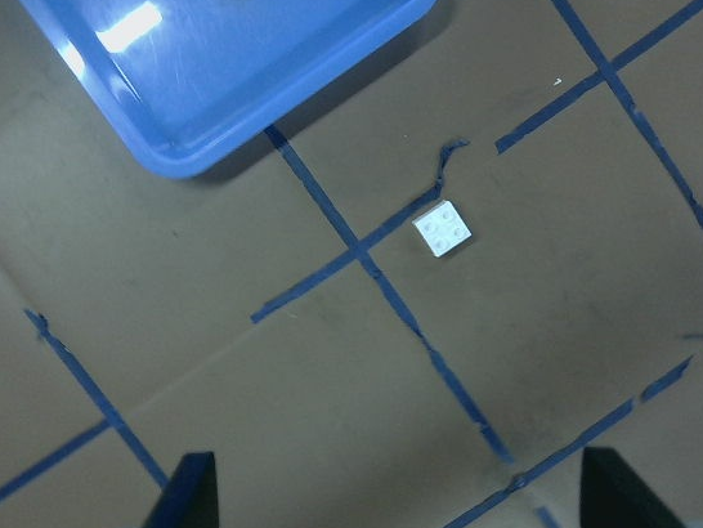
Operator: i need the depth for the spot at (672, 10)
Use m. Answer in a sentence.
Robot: The distance between the lens and the spot at (672, 10) is 0.458 m.
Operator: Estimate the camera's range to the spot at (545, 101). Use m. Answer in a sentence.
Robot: The spot at (545, 101) lies at roughly 0.463 m from the camera.
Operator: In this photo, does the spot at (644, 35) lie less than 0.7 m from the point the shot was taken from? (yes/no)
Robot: yes
